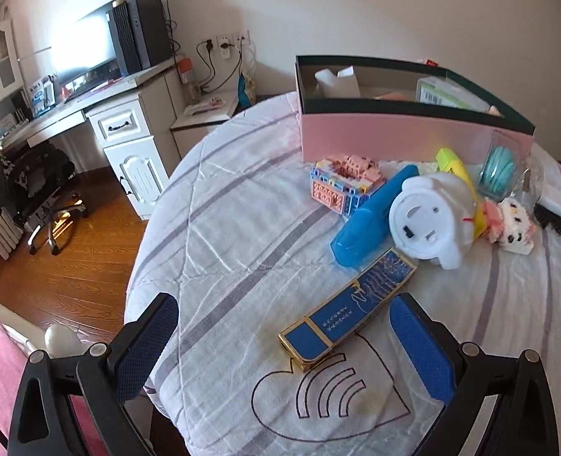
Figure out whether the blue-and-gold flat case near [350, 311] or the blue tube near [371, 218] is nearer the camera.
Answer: blue-and-gold flat case
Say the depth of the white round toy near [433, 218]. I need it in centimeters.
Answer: 11.3
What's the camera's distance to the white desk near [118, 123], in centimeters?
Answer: 83.5
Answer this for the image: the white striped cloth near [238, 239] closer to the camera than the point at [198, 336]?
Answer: nope
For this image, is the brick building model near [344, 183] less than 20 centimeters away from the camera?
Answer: yep
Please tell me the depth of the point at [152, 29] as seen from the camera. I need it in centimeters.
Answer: 79.7
